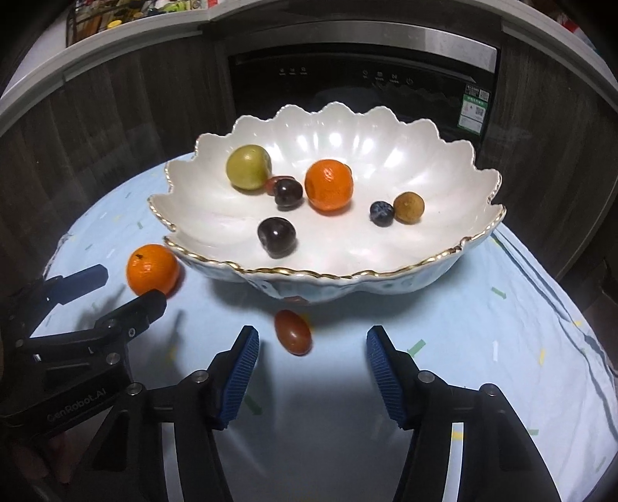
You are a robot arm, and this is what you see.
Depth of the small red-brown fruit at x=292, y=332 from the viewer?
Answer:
131 mm
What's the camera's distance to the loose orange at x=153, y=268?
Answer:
147 mm
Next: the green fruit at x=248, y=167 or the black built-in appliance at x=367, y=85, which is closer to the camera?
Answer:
the green fruit
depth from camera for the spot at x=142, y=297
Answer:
115 mm
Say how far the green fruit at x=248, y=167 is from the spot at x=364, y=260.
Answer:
139 mm
